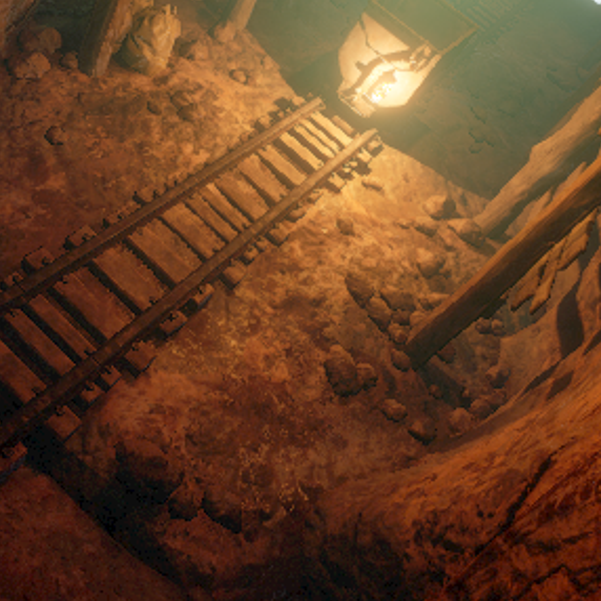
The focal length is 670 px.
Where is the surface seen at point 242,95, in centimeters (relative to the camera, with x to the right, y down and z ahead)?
(-68, -243, 759)

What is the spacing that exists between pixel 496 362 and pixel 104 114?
4557 mm

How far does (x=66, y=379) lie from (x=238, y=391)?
1.32 metres

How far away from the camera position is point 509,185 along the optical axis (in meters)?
7.69

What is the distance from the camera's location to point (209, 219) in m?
5.93

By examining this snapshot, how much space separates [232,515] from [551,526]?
223 centimetres

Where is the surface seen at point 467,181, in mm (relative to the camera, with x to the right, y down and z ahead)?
(2210, -1628, 8889)

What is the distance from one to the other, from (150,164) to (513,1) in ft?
37.1

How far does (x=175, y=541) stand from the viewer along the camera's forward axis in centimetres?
439

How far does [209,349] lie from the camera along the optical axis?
17.5ft

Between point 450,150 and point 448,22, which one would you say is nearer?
point 448,22

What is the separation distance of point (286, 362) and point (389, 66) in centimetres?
363

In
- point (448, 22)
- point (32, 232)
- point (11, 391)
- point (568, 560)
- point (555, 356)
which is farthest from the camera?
point (448, 22)

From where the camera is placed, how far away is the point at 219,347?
212 inches

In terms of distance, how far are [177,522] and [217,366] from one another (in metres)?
1.17

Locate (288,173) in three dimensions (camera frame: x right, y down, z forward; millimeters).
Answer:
(-126, -1355, 6873)

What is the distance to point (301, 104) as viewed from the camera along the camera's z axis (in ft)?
25.4

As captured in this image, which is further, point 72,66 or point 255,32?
point 255,32

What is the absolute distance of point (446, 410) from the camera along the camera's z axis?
6.15 metres

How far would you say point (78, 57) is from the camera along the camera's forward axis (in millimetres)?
6288

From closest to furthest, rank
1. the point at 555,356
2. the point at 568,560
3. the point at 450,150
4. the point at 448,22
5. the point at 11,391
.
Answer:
the point at 568,560
the point at 11,391
the point at 555,356
the point at 448,22
the point at 450,150

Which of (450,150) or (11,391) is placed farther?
(450,150)

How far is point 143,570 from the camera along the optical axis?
4.19 metres
